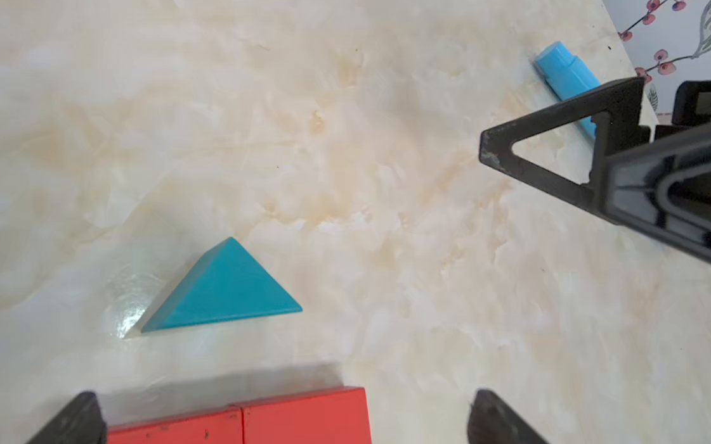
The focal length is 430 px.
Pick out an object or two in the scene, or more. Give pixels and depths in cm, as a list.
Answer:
- light-blue tube [563, 73]: 42.1 cm

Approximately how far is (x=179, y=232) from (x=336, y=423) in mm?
101

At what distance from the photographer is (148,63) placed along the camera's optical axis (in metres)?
0.185

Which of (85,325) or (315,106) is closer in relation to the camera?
(85,325)

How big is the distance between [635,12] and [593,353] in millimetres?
516

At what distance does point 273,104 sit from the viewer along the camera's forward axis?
0.740ft

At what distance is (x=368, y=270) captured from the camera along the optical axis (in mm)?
240

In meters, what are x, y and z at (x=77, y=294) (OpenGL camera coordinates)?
(-0.104, -0.026, -0.148)

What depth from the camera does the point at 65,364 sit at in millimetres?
142

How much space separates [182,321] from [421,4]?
0.299 meters

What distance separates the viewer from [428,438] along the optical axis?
238 mm

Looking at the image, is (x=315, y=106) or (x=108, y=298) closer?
(x=108, y=298)

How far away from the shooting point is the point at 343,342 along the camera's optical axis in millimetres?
219

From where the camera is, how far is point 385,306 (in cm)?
24.1

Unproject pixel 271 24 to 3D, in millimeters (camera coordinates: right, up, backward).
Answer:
(-50, 110, -238)

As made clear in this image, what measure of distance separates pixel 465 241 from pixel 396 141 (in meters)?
0.077

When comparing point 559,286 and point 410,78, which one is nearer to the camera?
point 410,78

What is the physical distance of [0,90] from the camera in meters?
0.143
